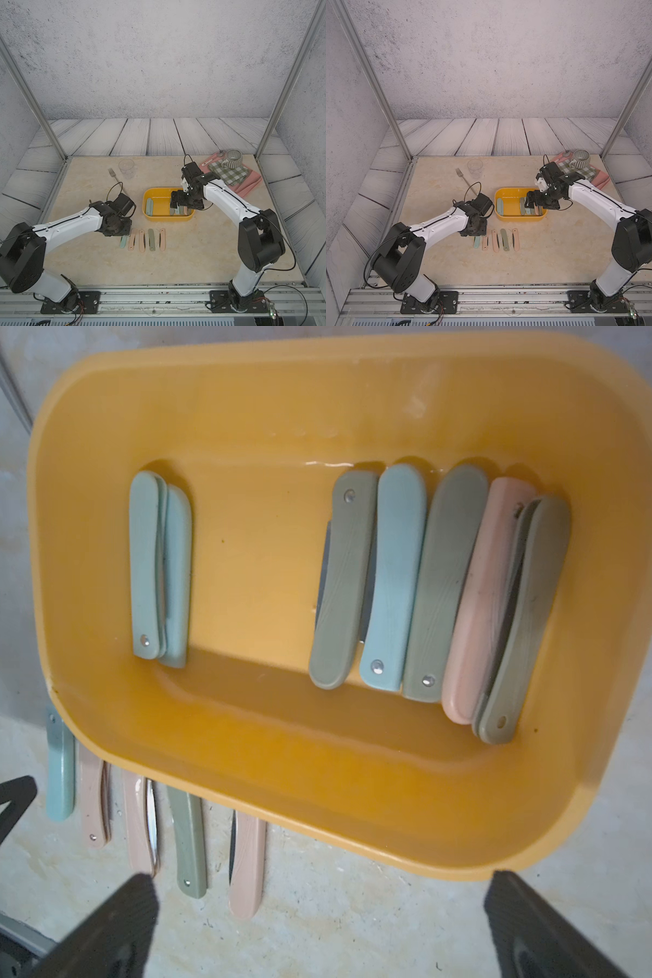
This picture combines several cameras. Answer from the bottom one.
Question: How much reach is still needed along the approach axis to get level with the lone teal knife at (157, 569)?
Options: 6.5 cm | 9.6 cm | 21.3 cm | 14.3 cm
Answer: 14.3 cm

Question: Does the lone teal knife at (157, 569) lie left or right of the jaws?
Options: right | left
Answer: left

